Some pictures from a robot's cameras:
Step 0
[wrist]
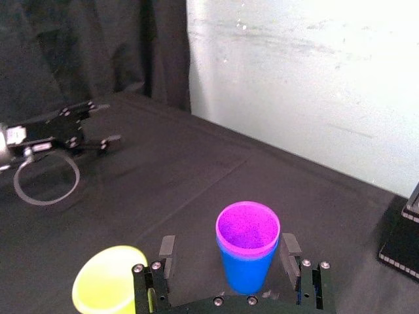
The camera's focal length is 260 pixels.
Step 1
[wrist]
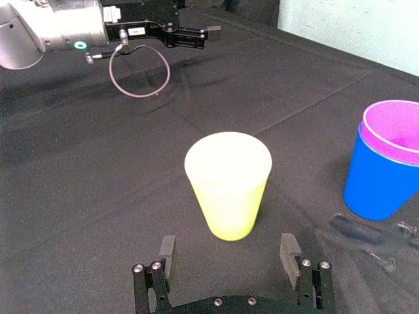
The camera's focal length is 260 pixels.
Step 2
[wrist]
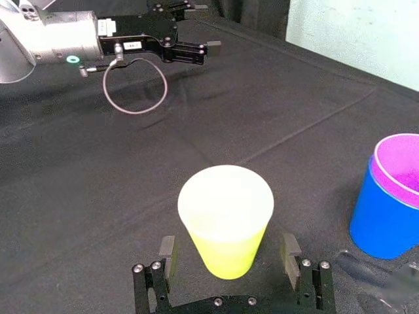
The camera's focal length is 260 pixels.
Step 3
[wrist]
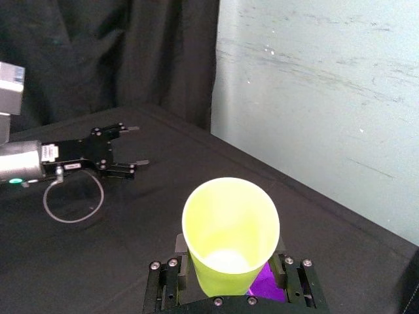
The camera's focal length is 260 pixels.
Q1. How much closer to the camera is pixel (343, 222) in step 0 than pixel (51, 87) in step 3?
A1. 0.361 meters

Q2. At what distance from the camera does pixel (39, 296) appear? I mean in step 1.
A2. ~0.211 meters

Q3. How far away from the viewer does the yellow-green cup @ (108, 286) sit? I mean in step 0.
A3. ~0.250 meters

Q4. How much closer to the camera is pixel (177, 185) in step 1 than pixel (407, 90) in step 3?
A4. 0.276 meters

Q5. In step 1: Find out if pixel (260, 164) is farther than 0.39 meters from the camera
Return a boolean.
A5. False

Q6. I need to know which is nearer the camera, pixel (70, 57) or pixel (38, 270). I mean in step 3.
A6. Pixel (38, 270)

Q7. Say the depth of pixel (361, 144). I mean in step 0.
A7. ~0.680 meters

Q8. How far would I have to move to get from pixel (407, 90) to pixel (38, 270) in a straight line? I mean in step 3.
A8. ~0.769 meters

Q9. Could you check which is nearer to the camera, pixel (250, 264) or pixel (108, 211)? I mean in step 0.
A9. Pixel (250, 264)

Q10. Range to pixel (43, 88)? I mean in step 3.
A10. ~0.726 meters

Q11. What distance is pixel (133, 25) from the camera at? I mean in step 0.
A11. ~0.789 meters

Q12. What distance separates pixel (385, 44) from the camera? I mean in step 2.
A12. ~0.661 meters

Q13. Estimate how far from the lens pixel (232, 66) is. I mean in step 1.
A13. ~0.484 meters

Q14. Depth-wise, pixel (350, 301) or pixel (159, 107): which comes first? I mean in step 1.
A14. Pixel (350, 301)

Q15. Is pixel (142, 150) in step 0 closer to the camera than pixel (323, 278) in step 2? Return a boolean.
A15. False

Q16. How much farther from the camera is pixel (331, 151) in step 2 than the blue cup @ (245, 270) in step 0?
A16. 0.062 meters

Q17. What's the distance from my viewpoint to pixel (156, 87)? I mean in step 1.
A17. ~0.450 meters

